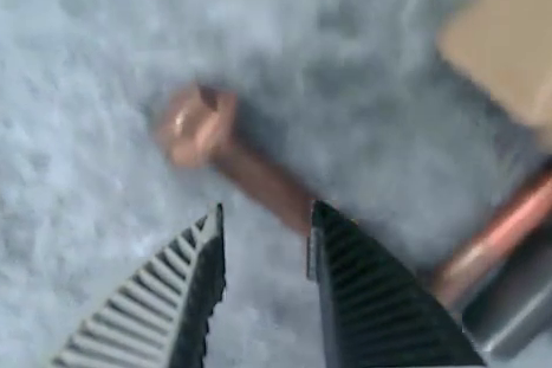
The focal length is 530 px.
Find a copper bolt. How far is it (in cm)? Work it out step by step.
Location: (225, 154)
Edge pixels: (167, 108), (310, 189)
Span in pixels = sqrt((310 - 167)^2 + (189 - 108)^2) = 164 px
True span ≈ 3.8 cm
Depth = focal length * true span / span in pixels = 530 * 3.8 / 164 = 12.3 cm
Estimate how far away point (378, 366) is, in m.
0.082
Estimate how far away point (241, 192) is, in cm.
12.8
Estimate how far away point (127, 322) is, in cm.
9.1
